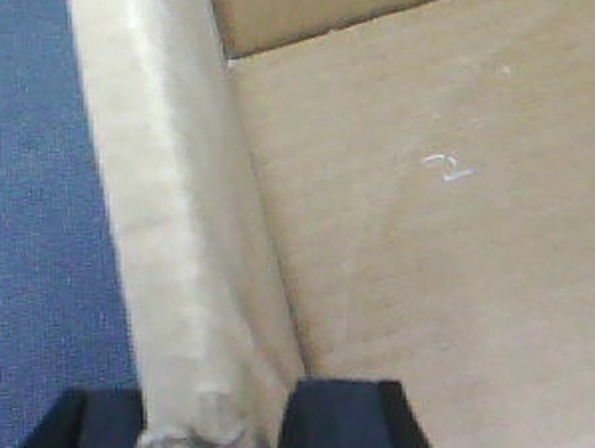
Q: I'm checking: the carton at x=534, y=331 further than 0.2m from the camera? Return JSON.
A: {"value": true}
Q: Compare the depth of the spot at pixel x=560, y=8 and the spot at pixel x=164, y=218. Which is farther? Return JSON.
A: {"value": "spot at pixel x=560, y=8"}
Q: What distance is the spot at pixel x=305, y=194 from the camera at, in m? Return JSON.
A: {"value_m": 0.311}
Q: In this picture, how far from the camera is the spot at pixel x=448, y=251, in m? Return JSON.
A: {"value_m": 0.300}
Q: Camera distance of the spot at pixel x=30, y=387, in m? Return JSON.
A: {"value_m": 0.384}
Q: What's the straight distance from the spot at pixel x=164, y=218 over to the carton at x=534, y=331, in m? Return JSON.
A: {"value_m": 0.211}
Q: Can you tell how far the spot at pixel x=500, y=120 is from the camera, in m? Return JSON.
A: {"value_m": 0.315}
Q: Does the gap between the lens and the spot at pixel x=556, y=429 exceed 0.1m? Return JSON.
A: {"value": true}
